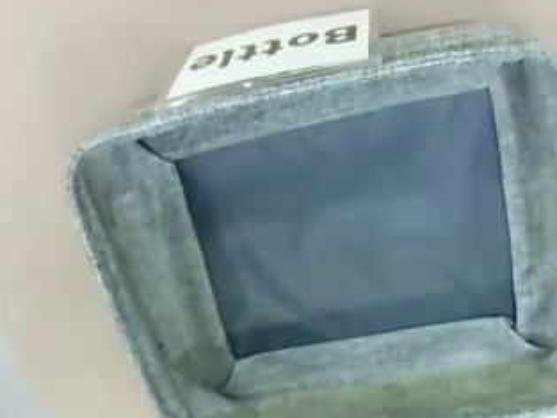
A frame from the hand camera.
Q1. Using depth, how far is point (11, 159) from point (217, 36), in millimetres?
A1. 178 mm

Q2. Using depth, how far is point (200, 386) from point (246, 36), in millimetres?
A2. 244 mm

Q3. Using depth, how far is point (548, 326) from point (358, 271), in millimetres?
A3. 137 mm

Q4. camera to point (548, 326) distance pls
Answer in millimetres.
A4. 409 mm

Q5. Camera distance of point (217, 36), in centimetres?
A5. 40.0 cm

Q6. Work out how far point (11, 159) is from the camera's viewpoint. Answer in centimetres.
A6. 44.8 cm

